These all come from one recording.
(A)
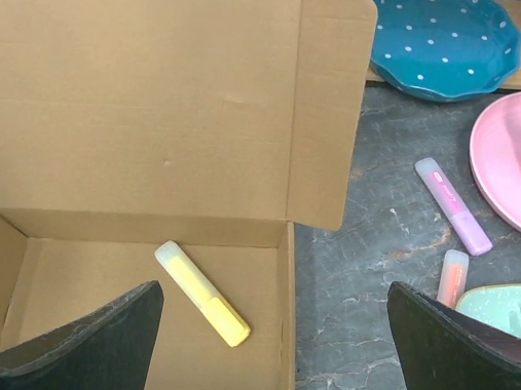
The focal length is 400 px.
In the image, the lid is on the left.
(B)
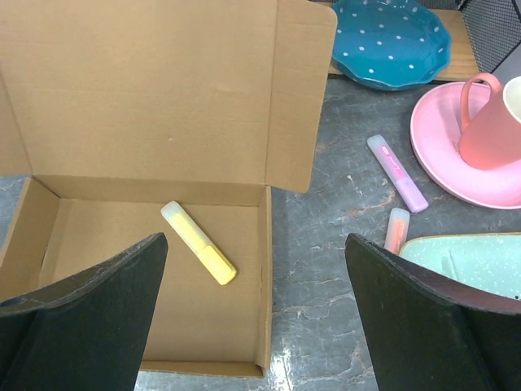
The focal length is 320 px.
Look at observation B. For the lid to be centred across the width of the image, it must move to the right.
